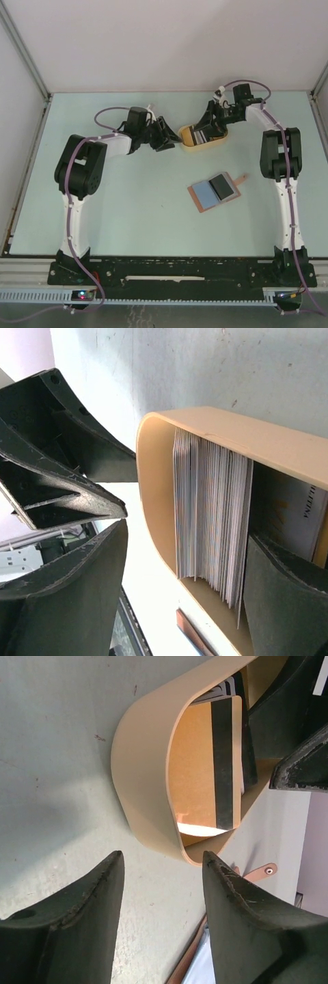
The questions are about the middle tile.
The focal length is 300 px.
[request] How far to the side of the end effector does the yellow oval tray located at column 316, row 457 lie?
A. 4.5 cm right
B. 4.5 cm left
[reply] A.
